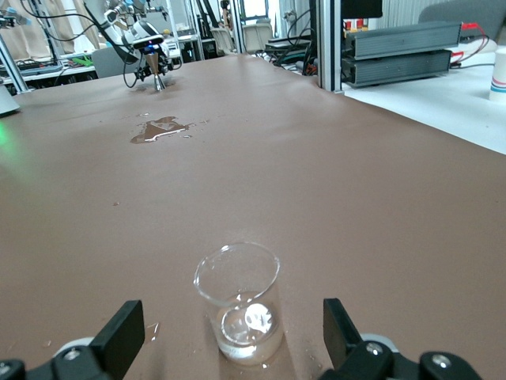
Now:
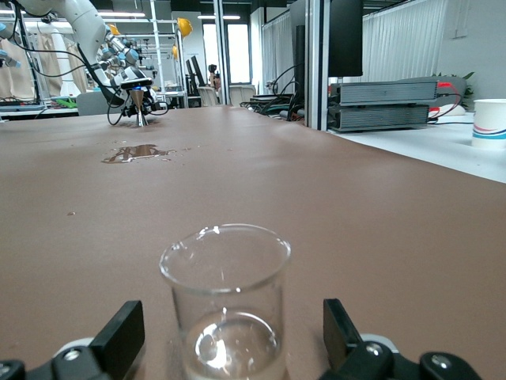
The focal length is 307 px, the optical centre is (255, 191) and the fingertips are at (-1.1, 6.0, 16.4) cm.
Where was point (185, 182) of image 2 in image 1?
[206, 164]
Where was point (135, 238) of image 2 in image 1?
[169, 228]
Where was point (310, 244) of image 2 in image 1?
[317, 231]
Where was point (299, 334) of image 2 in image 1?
[301, 320]
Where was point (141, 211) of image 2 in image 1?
[171, 199]
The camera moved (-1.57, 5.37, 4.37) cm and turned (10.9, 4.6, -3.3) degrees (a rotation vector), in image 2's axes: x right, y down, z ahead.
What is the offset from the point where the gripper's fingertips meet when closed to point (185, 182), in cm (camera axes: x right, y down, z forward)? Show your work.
Same point in image 1: (206, 164)
Lens distortion: small
Without the rotation = (206, 164) rotated by (-10.9, -4.6, 3.3) degrees = (180, 219)
Shift in y = 219 − 182 = 37 px
Pixels from centre = 219 − 191 = 28 px
Depth = (focal length × move down − pixels from centre × move ahead) / shift = (307 × 5.37 − 28 × 4.37) / 37 = (1648.59 − 122.36) / 37 = 1526.23 / 37 = 41.2 cm
Right of the camera = (x − centre x) × depth / focal length = (185 − 255) × 41.2 / 307 = -9.4 cm
Down from the camera = (y − centre y) × depth / focal length = (182 − 191) × 41.2 / 307 = -1.2 cm
Offset = (right, down, depth) − fingertips = (-9.4, -1.2, 41.2) − (-1.1, 6.0, 16.4) = (-8.3, -7.2, 24.8) cm
Would closing now pinch that exact spot? no
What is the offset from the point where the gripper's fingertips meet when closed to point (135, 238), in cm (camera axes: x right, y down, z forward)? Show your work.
Same point in image 1: (169, 228)
Lens distortion: small
Without the rotation = (169, 228) rotated by (-10.9, -4.6, 3.3) degrees = (134, 285)
Shift in y = 285 − 238 = 47 px
Pixels from centre = 285 − 191 = 94 px
Depth = (focal length × move down − pixels from centre × move ahead) / shift = (307 × 5.37 − 94 × 4.37) / 47 = (1648.59 − 410.78) / 47 = 1237.81 / 47 = 26.3 cm
Right of the camera = (x − centre x) × depth / focal length = (135 − 255) × 26.3 / 307 = -10.3 cm
Down from the camera = (y − centre y) × depth / focal length = (238 − 191) × 26.3 / 307 = 4.0 cm
Offset = (right, down, depth) − fingertips = (-10.3, 4.0, 26.3) − (-1.1, 6.0, 16.4) = (-9.2, -2.0, 9.9) cm
Would closing now pinch that exact spot? no
